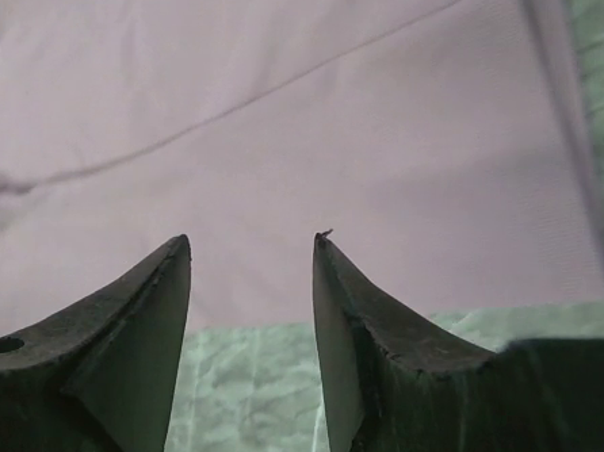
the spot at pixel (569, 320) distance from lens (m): 0.24
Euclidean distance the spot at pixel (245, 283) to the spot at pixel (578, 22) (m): 0.20
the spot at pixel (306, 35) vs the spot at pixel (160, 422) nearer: spot at pixel (160, 422)
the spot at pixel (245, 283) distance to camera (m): 0.29
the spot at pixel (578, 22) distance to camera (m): 0.21
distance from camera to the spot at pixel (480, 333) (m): 0.26
